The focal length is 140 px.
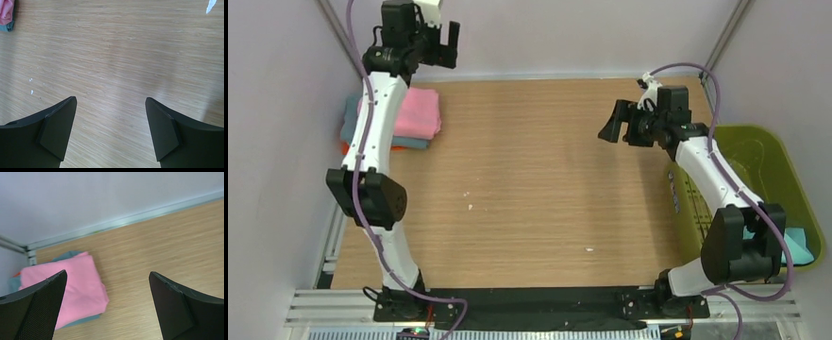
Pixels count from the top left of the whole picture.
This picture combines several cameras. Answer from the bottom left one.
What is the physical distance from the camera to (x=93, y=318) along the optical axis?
41.3 centimetres

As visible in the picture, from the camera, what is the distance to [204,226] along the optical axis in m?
0.475

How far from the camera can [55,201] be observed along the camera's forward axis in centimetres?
35.7

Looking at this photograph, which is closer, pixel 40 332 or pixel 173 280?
pixel 40 332

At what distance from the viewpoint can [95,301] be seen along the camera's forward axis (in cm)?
38.6

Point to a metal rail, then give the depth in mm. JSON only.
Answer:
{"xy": [133, 219], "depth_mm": 515}

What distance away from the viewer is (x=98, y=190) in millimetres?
357

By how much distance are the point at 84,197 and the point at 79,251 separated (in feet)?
0.626

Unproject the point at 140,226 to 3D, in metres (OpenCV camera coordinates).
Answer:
(0.102, -0.110, 0.502)

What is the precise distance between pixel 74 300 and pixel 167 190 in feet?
1.427

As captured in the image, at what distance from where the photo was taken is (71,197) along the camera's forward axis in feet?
1.167

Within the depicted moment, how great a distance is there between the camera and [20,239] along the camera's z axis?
0.498m

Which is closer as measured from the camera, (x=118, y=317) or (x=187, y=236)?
(x=118, y=317)

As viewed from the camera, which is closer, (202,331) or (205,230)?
(202,331)

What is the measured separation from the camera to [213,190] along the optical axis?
19.35 inches

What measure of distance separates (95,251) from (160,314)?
0.403 meters

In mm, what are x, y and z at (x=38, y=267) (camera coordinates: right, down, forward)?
(-218, 30, 403)

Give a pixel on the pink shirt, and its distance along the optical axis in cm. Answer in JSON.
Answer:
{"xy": [75, 284], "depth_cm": 40.1}

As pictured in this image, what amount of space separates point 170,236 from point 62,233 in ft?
1.308
